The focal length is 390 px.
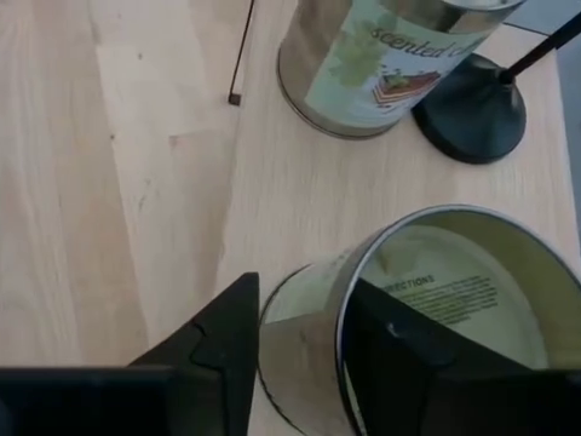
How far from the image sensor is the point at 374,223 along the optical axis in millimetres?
209

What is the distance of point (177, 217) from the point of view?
320 mm

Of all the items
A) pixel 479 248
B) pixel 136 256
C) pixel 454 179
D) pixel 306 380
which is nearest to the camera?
pixel 306 380

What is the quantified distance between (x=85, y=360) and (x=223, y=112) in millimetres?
236

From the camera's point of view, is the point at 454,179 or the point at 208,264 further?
the point at 208,264

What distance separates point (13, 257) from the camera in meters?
0.28

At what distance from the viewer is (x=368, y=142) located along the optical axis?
0.22m

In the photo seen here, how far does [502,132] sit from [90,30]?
344mm

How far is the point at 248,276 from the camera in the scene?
3.95 inches

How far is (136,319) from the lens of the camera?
0.965 ft

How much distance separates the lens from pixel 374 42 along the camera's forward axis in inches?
5.81

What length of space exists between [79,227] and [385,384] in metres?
0.29

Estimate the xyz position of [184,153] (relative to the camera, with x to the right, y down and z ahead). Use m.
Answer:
(-0.093, -0.056, 0.336)

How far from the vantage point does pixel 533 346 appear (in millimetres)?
133

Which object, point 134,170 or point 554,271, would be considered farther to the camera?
point 134,170

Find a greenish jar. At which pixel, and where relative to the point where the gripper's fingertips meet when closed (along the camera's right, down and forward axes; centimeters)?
(450, 303), offset (5.5, 1.1, 3.2)

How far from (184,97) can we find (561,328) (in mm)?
320

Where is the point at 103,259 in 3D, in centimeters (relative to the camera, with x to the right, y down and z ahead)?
(-14.7, 3.3, 29.5)
